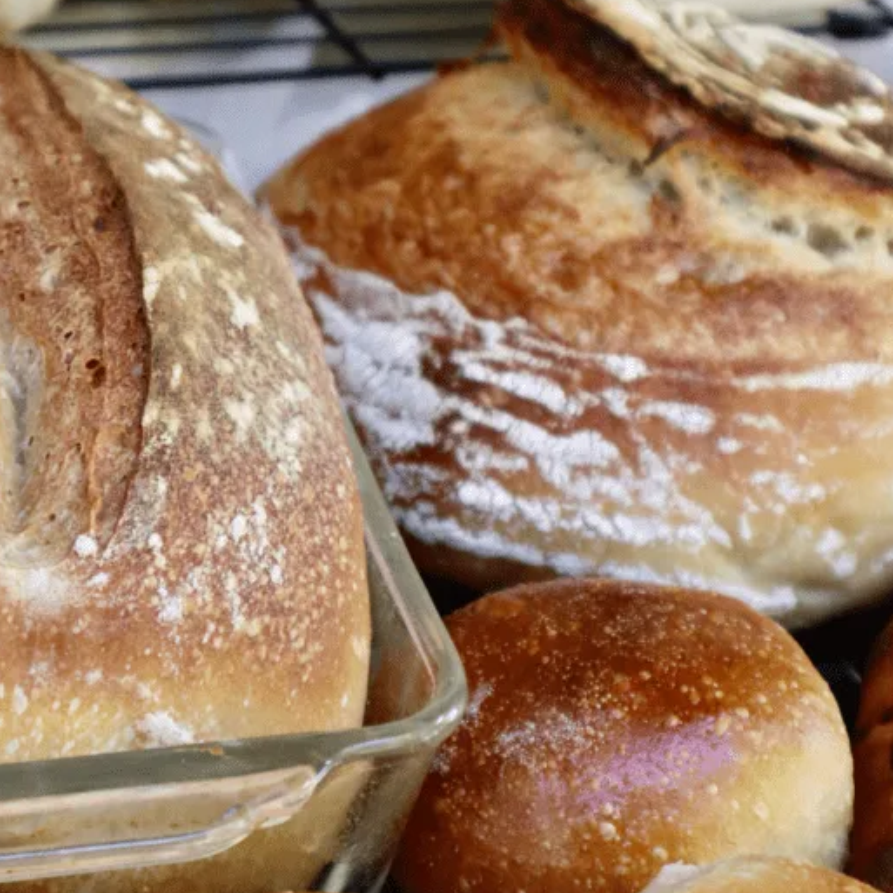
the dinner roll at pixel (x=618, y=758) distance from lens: 51 cm
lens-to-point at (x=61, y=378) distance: 52 cm
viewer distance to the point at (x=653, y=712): 52 cm
